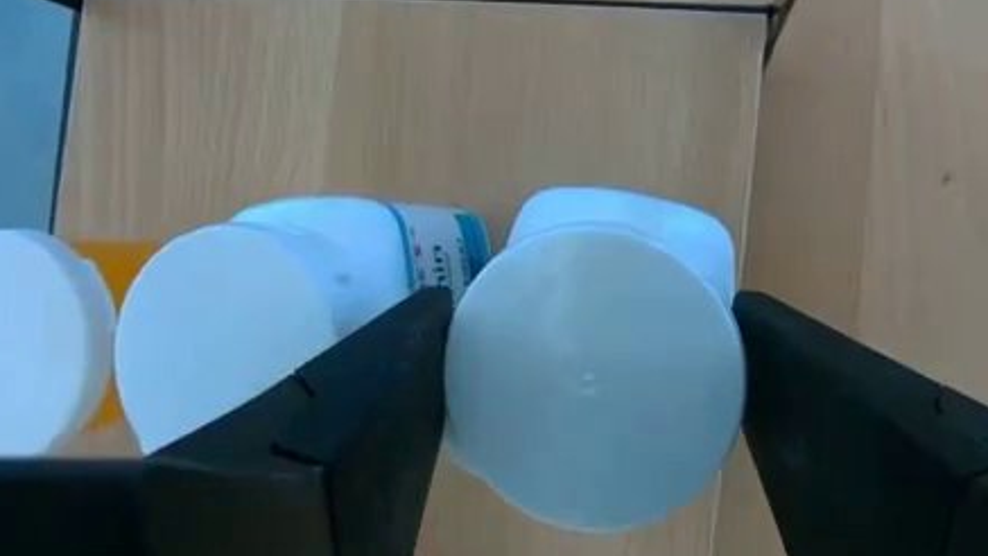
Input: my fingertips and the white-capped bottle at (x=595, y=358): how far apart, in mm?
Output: 15 millimetres
